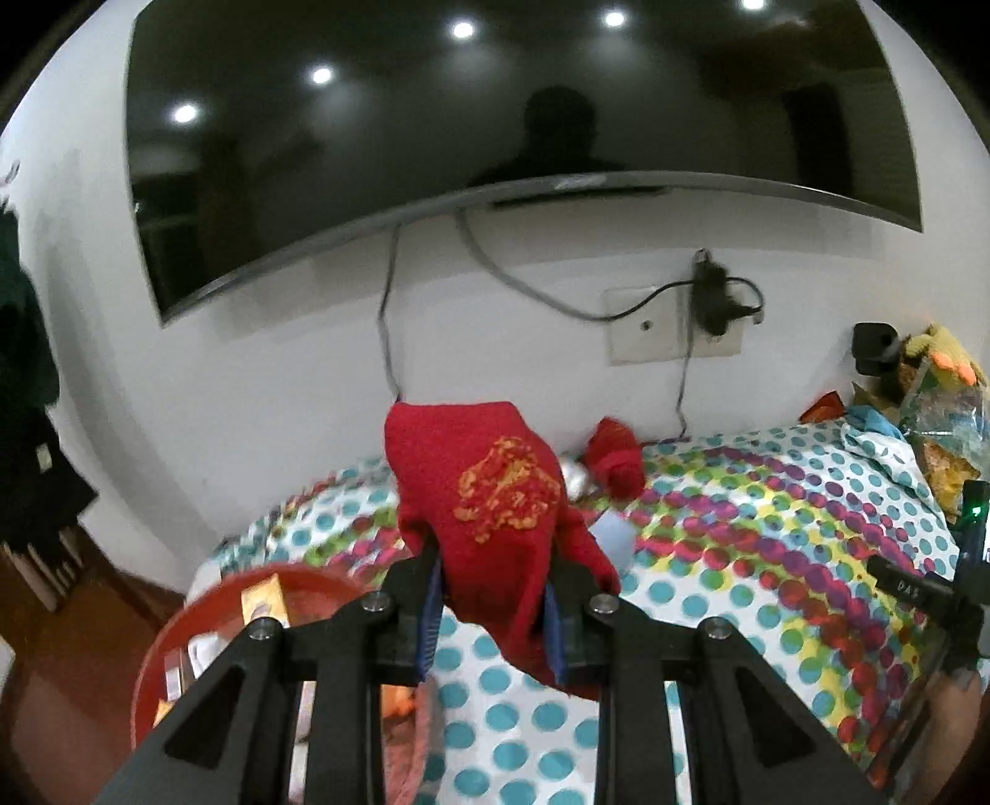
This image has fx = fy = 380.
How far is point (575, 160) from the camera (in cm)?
22.7
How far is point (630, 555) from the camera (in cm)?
30.3
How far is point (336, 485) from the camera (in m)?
0.463
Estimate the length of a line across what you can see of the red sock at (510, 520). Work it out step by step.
True span ≈ 4.0 cm
Edge pixels: (442, 568), (564, 482)
Apparent span = √((564 - 442)² + (568 - 482)²) = 149 px
